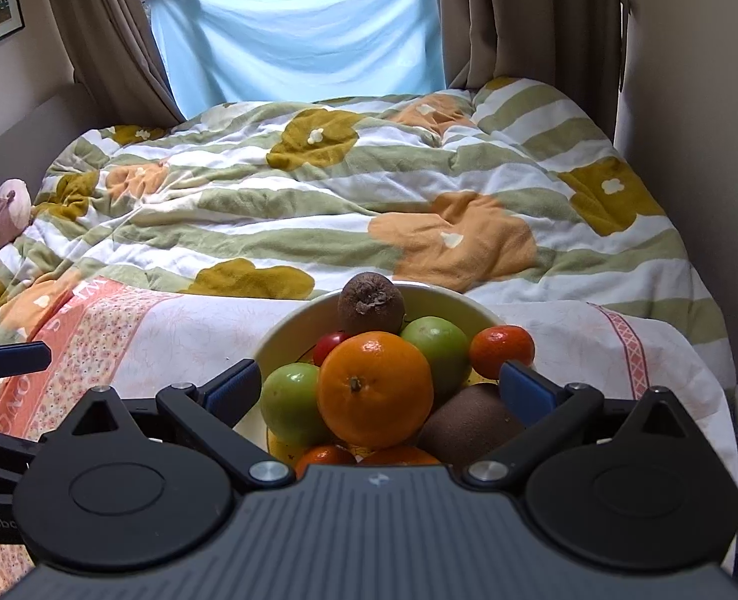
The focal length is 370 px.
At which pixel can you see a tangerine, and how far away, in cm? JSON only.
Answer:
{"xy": [502, 351], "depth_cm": 20.3}

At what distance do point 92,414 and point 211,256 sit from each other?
0.680m

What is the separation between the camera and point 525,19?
750 millimetres

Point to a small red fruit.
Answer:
(329, 344)

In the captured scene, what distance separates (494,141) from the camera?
0.711 metres

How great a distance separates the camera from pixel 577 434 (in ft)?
0.235

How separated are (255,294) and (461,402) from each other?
0.464 meters

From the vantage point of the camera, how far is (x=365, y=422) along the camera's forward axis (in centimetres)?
17.3

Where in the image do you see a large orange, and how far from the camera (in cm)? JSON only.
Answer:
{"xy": [375, 389], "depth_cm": 17.2}

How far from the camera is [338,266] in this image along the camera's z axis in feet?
1.964

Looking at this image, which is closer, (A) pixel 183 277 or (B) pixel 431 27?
(A) pixel 183 277

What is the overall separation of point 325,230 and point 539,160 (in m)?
0.525

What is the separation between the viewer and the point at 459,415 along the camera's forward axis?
198 millimetres

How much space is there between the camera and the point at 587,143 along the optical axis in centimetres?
70.0

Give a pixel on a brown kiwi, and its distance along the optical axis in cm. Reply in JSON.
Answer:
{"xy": [371, 304], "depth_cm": 22.8}

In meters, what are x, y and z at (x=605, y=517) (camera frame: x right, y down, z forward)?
(0.035, 0.034, 0.041)

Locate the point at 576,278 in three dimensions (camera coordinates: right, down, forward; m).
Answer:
(0.312, -0.028, 0.501)

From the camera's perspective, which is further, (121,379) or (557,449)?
(121,379)

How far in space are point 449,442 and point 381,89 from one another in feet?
4.430

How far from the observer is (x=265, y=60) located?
119.0cm

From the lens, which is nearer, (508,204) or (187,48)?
(508,204)
